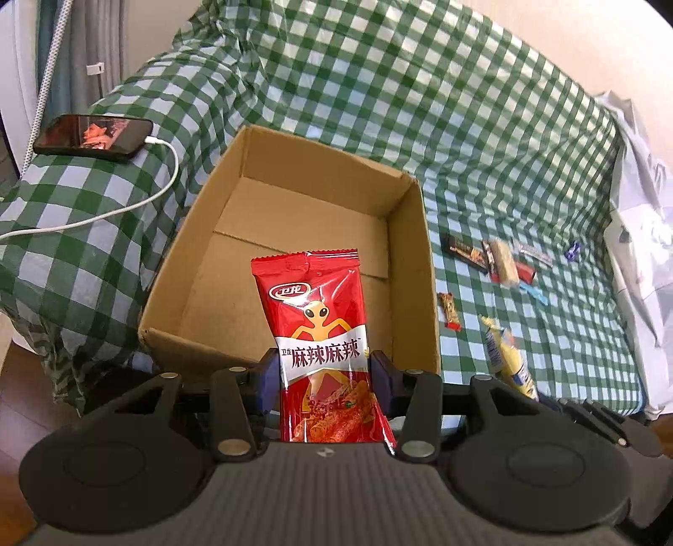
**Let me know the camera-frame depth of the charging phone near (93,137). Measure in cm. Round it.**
The depth is 26 cm.

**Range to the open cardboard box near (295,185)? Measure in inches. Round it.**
Maybe 20 in.

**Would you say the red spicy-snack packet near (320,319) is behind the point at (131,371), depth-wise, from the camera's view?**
no

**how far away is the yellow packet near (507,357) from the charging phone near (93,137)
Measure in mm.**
Estimated: 474 mm.

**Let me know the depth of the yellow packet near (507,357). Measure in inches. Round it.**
Estimated at 8 in.

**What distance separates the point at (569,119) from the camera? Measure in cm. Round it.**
The depth is 60 cm.

